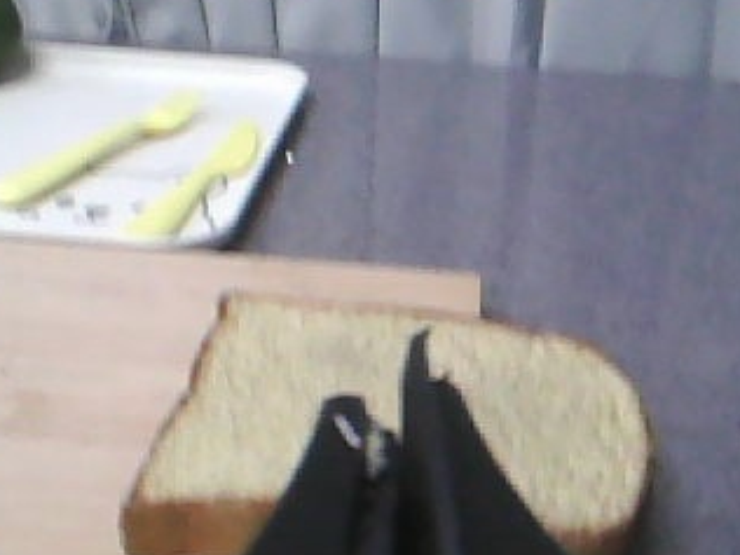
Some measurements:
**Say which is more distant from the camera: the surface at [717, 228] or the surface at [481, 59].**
Probably the surface at [481, 59].

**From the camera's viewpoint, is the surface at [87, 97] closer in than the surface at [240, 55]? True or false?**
True.

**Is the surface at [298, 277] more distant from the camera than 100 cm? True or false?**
False.

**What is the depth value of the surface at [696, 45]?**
It's 76.6 cm away.

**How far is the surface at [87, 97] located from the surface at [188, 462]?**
The distance is about 40.9 cm.

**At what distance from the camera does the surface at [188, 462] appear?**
32.4 cm.

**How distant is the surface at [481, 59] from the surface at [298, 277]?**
~38.8 cm

